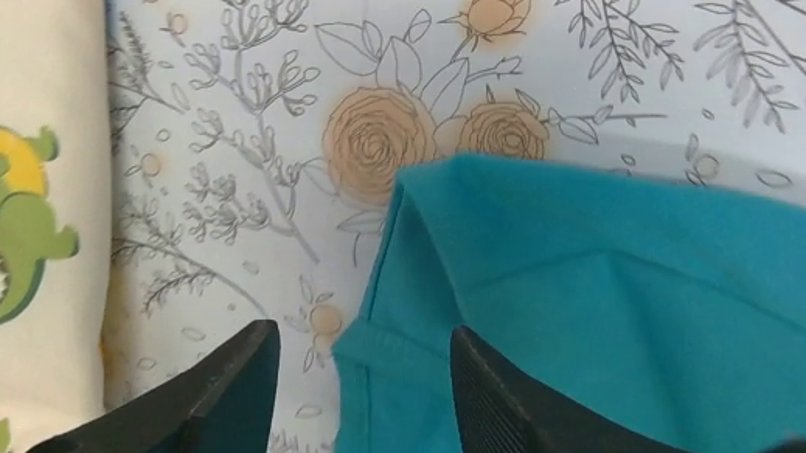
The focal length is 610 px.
Determine the axial distance between the fingertips and the teal cloth at x=704, y=317. Answer in a sentence.
Answer:
The fingertips would come level with the teal cloth at x=704, y=317 after a forward move of 14 mm.
Determine the axial distance between the fingertips and the bare floral table cloth at x=309, y=45. Answer in a sentence.
Answer:
The fingertips would come level with the bare floral table cloth at x=309, y=45 after a forward move of 104 mm.
how much to nudge the hand left or right for the teal cloth at x=704, y=317
Answer in a sentence.
Answer:
The sideways correction needed to align the end effector with the teal cloth at x=704, y=317 is 94 mm to the right.
